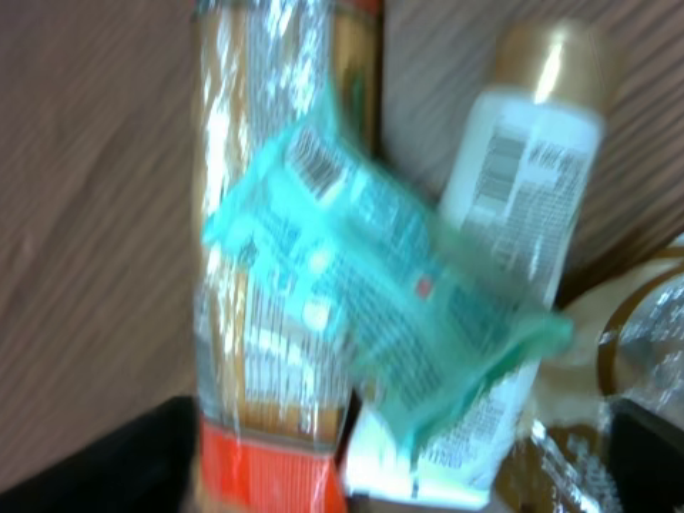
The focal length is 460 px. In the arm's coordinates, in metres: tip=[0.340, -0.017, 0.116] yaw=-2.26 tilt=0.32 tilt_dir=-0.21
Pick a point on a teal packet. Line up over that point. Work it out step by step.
Teal packet: pixel (391, 284)
Where the gripper would land: (429, 331)
Offset right in the picture ≈ -0.015 m
Offset up in the picture ≈ 0.015 m
Picture right, in the arm's axes = (cos(yaw), sin(yaw)) = (cos(-2.26), sin(-2.26)) = (-0.636, -0.772)
Picture up, in the arm's axes = (-sin(yaw), cos(yaw)) = (0.772, -0.636)
Move = offset right * picture right + offset up * picture up = -0.015 * (-0.636, -0.772) + 0.015 * (0.772, -0.636) = (0.021, 0.002) m
Target = tip + move = (0.340, -0.017) + (0.021, 0.002) = (0.361, -0.015) m
Length of the move = sqrt(0.021^2 + 0.002^2) = 0.021 m
Lined up before moving (within 0.02 m)? 0.021 >= 0.02, so no
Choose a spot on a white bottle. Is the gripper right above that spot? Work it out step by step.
White bottle: pixel (510, 201)
Where the gripper would land: (429, 331)
Offset right in the picture ≈ 0.025 m
Offset up in the picture ≈ 0.043 m
Picture right, in the arm's axes = (cos(yaw), sin(yaw)) = (cos(-2.26), sin(-2.26)) = (-0.636, -0.772)
Picture up, in the arm's axes = (-sin(yaw), cos(yaw)) = (0.772, -0.636)
Move = offset right * picture right + offset up * picture up = 0.025 * (-0.636, -0.772) + 0.043 * (0.772, -0.636) = (0.017, -0.047) m
Target = tip + move = (0.340, -0.017) + (0.017, -0.047) = (0.357, -0.064) m
Length of the move = sqrt(0.017^2 + (-0.047)^2) = 0.050 m
Lined up (within 0.02 m)? 0.050 >= 0.02, so no
